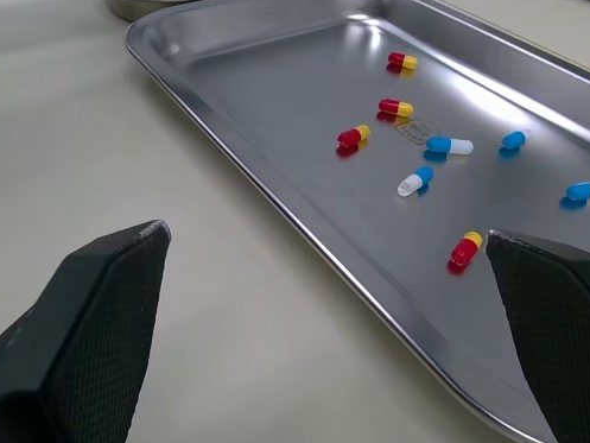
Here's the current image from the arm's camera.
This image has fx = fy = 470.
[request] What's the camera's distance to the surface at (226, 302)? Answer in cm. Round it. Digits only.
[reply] 17
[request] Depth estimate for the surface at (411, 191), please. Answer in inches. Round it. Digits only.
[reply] 8
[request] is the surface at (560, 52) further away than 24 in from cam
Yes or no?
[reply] no
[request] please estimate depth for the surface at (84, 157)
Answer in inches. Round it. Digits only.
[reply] 9
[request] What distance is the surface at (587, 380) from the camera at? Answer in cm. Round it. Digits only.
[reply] 7
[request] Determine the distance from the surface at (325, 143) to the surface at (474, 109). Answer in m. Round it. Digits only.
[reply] 0.10
